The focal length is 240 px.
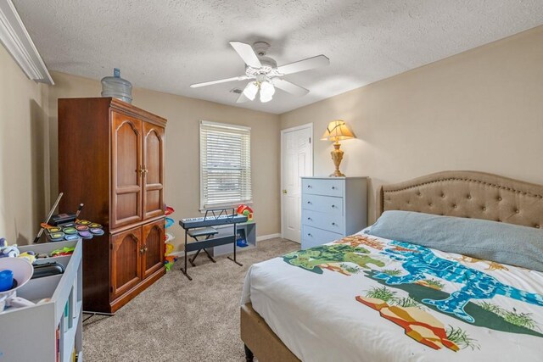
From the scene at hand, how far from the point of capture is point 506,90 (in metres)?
2.15

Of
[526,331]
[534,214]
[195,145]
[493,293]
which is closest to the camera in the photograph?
[526,331]

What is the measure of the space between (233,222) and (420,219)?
225 cm

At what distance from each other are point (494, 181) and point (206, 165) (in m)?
3.58

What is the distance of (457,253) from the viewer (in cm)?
197

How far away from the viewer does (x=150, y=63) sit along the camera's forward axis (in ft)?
8.41

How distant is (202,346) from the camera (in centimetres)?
179

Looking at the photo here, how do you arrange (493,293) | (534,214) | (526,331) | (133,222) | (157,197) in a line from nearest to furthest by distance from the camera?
(526,331) → (493,293) → (534,214) → (133,222) → (157,197)

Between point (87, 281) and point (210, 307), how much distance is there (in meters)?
1.14

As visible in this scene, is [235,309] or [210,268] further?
[210,268]

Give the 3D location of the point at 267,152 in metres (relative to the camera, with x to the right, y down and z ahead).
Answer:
(-0.07, -0.57, 4.66)

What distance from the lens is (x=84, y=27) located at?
76.3 inches

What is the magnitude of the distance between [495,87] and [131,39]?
3.36m

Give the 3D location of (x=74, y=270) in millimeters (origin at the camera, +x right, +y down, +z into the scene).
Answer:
(-1127, 509, 1357)

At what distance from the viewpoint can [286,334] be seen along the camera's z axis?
127 cm

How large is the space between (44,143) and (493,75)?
4.68m

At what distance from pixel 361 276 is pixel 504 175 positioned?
72.0 inches

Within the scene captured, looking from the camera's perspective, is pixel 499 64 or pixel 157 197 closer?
pixel 499 64

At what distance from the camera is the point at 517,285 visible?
141cm

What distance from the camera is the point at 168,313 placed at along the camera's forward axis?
7.22ft

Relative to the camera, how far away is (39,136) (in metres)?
2.56

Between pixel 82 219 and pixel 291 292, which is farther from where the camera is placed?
pixel 82 219

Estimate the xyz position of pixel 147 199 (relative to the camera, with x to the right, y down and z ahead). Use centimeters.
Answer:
(-142, 21, 272)
